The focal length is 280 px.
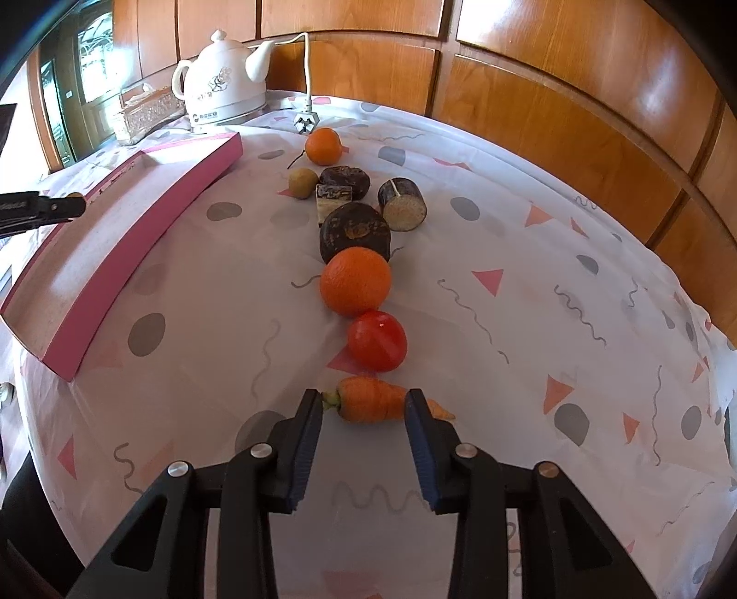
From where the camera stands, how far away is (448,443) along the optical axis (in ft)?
0.26

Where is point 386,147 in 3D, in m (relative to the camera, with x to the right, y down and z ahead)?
(0.026, -0.185, 0.260)

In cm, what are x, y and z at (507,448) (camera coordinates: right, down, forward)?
(7.7, 6.8, 12.6)

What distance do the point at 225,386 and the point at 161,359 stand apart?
0.05 meters

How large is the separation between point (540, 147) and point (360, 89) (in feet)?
0.94

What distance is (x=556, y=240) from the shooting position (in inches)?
8.68

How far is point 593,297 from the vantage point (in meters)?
0.20

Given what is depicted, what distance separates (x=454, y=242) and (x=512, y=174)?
175 mm

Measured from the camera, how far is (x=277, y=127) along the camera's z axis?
0.33m

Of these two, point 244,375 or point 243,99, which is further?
point 243,99

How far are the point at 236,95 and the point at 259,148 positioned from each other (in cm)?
18.1

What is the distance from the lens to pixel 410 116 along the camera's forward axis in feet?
1.07

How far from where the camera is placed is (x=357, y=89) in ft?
1.13

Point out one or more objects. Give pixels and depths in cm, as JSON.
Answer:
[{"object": "small carrot", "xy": [369, 406], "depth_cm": 11.9}, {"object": "patterned cloth", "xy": [507, 323], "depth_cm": 17.3}, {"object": "red tomato", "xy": [377, 340], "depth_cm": 13.3}]

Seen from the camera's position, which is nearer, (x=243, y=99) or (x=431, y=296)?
(x=431, y=296)

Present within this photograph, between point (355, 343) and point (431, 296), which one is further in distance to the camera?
point (431, 296)

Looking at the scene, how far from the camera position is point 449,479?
67 millimetres

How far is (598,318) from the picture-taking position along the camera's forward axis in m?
0.18
